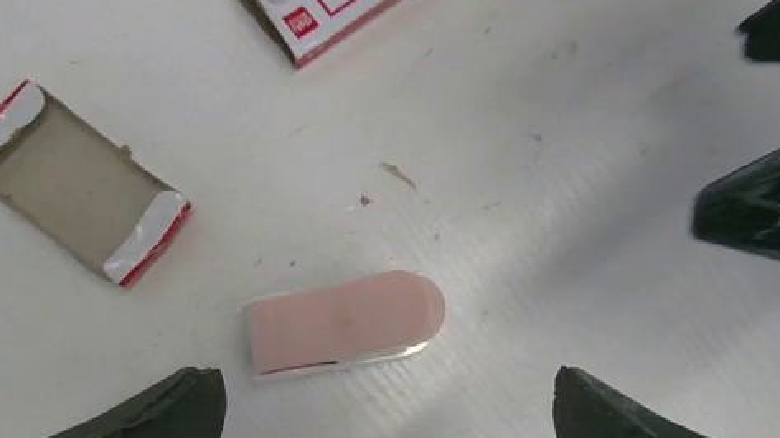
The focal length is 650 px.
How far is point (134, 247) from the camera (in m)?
0.217
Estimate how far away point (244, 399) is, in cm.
22.5
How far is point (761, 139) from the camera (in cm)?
26.0
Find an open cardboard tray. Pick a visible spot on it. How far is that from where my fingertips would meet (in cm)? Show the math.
Where the fingertips would meet: pixel (383, 381), depth ≈ 14.9 cm
Open cardboard tray: pixel (70, 181), depth ≈ 22.8 cm
Forward = object depth − fingertip depth = 22.8 − 14.9 = 7.9 cm
Right of the fingertips ≈ -11.1 cm
Down from the fingertips ≈ -6.1 cm
Total distance = √(forward² + right² + down²) = √(7.9² + (-11.1)² + (-6.1)²) = 14.9 cm
